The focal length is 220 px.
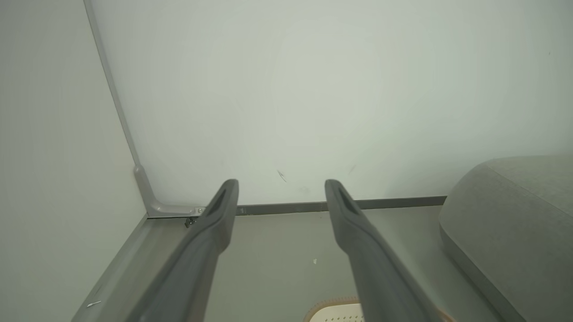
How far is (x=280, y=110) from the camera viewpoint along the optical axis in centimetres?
70.8

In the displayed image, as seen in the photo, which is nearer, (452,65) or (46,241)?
(46,241)

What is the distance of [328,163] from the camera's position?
808 millimetres

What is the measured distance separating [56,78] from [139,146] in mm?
307

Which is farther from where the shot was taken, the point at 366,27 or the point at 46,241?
the point at 366,27

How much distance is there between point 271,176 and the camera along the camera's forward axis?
0.817 m

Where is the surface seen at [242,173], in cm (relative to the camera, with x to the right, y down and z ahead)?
(-15.8, 6.6, 80.1)

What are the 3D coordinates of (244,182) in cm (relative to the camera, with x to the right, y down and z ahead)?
(-15.6, 10.1, 81.7)

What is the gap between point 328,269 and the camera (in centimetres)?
65.7

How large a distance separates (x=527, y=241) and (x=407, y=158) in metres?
0.441

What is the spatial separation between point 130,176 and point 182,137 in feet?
0.670

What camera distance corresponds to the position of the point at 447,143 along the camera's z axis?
2.654ft

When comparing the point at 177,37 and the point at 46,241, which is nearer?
the point at 46,241

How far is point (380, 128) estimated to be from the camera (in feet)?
2.497

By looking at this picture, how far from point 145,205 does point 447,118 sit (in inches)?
43.74

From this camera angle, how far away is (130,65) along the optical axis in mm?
614

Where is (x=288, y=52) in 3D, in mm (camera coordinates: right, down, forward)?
(8, -299, 634)

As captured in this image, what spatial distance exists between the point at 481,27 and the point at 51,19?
3.646ft

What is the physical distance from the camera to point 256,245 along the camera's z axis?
738 mm

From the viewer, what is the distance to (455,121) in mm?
770

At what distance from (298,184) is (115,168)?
0.590m
